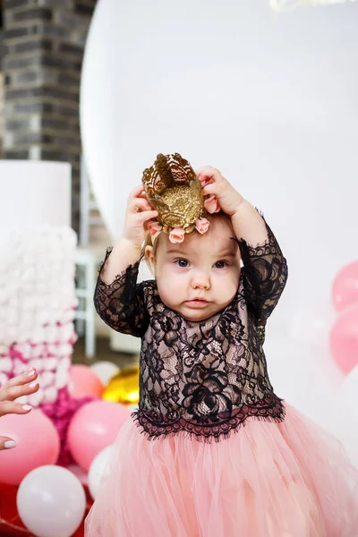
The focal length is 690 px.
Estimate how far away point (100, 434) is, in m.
2.535
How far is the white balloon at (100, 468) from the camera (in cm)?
221.5
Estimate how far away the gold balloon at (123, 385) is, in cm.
303.1
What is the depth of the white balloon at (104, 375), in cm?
359.0
